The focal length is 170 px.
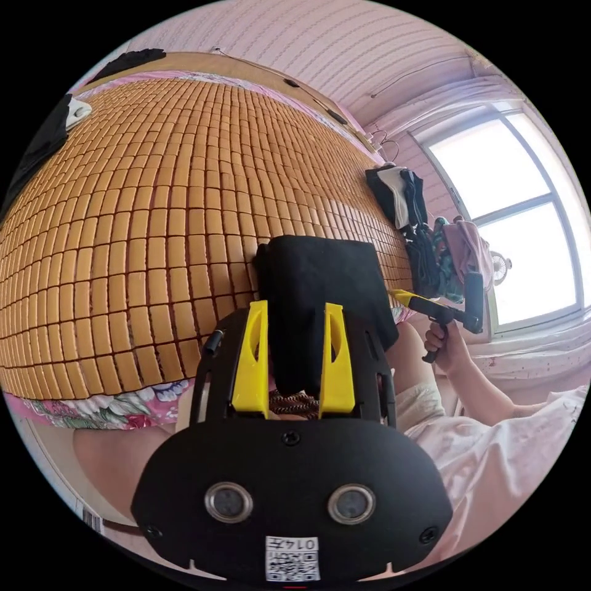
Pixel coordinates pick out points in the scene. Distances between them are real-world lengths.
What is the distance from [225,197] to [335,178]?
38.5cm

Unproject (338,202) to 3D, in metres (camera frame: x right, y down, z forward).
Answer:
(0.112, -0.268, 0.418)

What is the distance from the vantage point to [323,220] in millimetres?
367

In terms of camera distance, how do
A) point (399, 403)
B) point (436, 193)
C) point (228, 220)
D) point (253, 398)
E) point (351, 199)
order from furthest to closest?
point (436, 193), point (351, 199), point (399, 403), point (228, 220), point (253, 398)

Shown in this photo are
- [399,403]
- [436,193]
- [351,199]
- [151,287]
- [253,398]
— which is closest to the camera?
[253,398]

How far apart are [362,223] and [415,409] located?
1.674 ft

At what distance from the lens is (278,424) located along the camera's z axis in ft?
0.162

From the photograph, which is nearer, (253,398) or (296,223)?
(253,398)

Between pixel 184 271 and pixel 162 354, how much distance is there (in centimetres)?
10.2

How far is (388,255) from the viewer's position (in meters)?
0.536

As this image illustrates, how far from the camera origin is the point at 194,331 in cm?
18.1

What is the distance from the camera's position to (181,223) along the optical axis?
189 millimetres

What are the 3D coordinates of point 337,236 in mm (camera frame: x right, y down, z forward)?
(95, -152, 380)

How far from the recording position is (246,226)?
251mm

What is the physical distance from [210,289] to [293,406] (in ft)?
1.696

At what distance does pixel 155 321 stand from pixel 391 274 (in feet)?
1.973

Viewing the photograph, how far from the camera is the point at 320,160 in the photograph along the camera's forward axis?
435 millimetres

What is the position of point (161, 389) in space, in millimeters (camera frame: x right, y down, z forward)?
(-153, 100, 144)

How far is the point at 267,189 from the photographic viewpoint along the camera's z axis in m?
0.290

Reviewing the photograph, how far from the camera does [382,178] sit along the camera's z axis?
21.58 inches

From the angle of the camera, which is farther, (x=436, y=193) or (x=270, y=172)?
(x=436, y=193)

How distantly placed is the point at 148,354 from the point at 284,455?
19.0 centimetres

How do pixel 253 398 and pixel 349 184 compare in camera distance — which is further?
pixel 349 184
